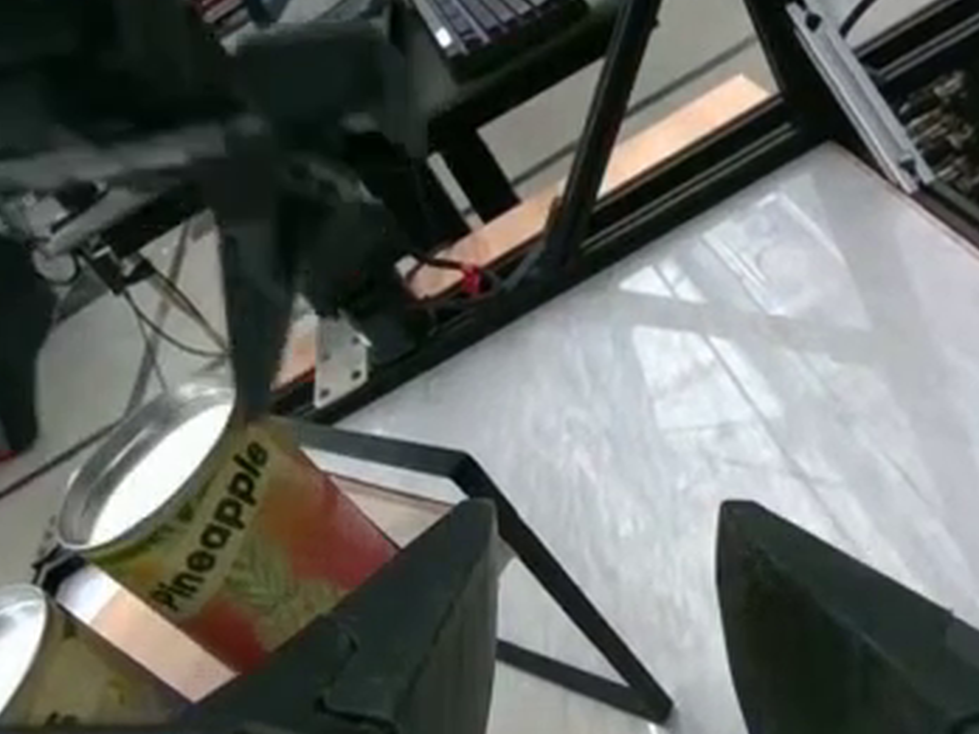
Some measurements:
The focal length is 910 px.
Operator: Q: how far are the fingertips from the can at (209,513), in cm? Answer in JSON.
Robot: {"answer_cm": 17.3}
